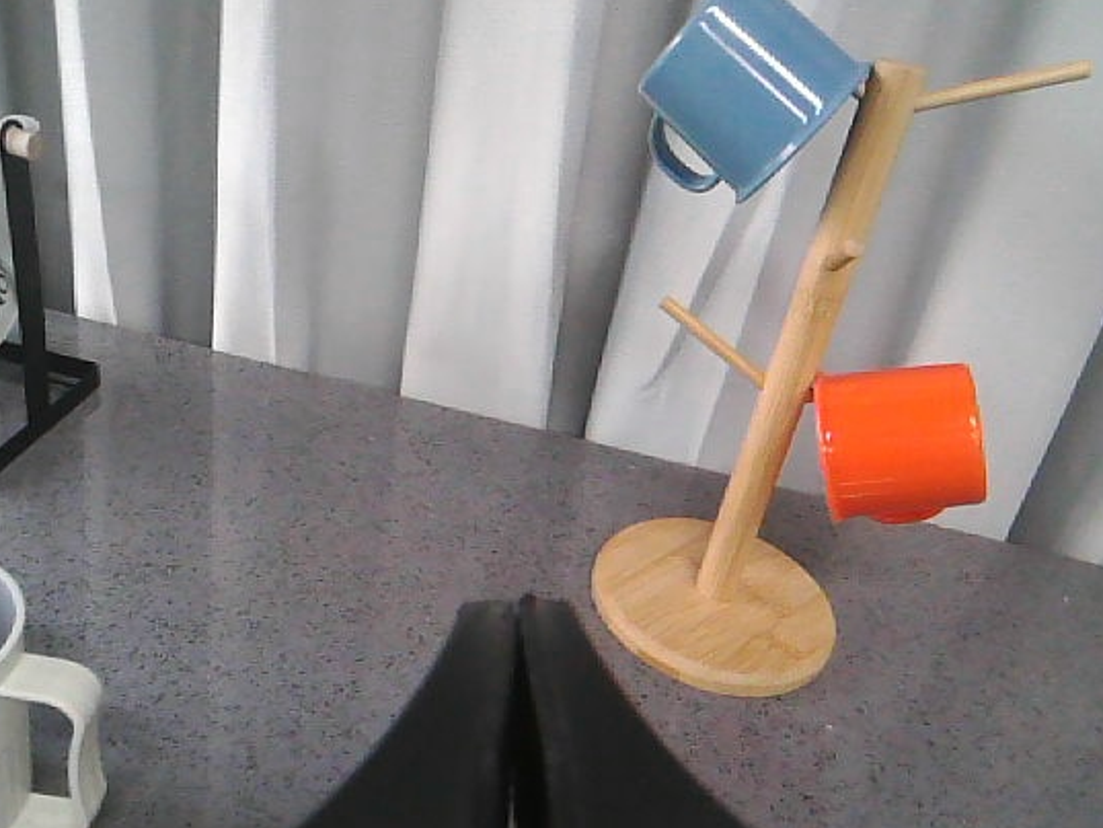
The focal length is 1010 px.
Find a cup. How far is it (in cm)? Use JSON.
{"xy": [750, 79], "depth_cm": 39.8}
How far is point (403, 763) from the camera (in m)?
0.079
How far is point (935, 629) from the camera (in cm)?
57.1
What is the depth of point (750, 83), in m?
0.398
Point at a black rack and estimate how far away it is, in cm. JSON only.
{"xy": [33, 383], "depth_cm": 57.8}
